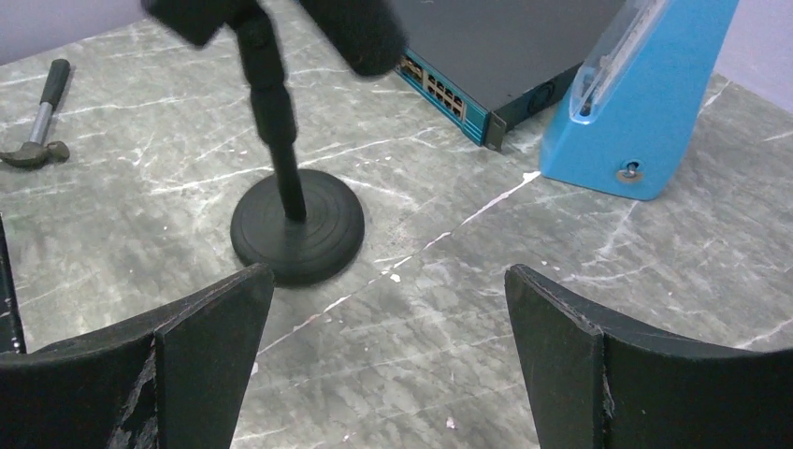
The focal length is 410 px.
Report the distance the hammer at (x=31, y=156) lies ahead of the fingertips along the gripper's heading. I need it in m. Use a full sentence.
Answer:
The forward distance from the fingertips along the gripper's axis to the hammer at (x=31, y=156) is 0.214 m.
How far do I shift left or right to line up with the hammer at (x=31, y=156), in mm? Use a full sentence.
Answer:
The left/right displacement of the hammer at (x=31, y=156) relative to the tool tip is 353 mm to the left.
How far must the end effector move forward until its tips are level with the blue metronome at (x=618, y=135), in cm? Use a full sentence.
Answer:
The axial distance from the jaws to the blue metronome at (x=618, y=135) is 18.2 cm.
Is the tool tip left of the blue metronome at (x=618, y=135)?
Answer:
Yes
